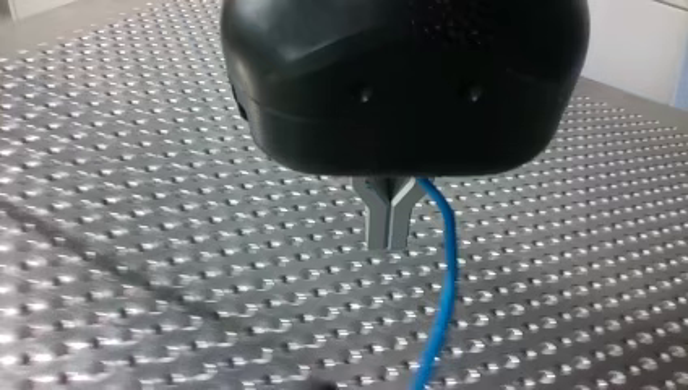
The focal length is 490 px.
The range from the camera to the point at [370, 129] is 0.086 meters.
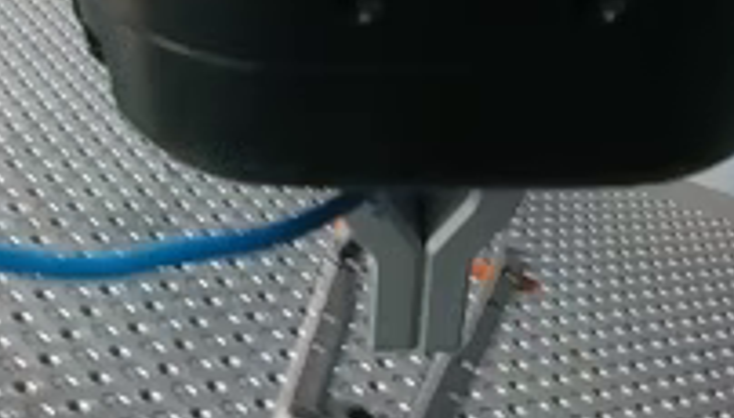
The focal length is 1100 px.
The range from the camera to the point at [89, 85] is 0.652 meters.
